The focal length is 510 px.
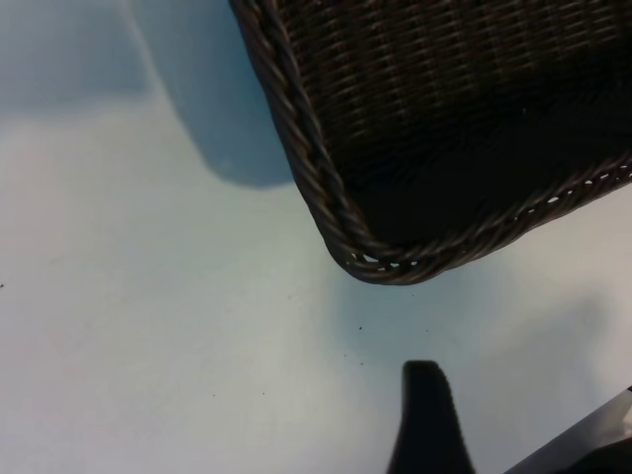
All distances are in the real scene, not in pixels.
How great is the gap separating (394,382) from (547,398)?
175 millimetres

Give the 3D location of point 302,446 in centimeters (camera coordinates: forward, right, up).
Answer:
(41.3, -1.6, -18.0)

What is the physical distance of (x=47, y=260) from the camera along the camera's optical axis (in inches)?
12.62

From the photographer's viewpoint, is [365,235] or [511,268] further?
[511,268]

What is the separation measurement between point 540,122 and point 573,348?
25.2 centimetres

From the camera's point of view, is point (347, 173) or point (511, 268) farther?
point (511, 268)

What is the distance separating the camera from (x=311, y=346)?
39.6 centimetres

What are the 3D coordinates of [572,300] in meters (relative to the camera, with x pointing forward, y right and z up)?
(0.481, 0.234, -0.072)

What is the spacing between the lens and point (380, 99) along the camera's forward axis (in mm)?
344

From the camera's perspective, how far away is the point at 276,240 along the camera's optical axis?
1.206 ft

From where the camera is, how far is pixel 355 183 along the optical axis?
0.344 m

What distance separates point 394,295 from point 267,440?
0.496ft

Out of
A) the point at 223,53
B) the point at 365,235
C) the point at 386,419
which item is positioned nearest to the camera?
the point at 365,235

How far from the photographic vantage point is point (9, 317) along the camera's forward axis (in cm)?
32.0

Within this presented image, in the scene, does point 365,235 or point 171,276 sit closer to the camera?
point 365,235

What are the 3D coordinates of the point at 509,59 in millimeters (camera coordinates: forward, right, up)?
(368, 134, 118)

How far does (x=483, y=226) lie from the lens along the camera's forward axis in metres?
0.264

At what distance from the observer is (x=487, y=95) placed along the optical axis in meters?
0.367

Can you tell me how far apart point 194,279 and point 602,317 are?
393 millimetres

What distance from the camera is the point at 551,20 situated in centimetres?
37.3

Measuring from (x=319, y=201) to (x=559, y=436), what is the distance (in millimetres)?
426

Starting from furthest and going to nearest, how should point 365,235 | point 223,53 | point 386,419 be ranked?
point 386,419 > point 223,53 > point 365,235

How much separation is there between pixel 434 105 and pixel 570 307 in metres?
0.256
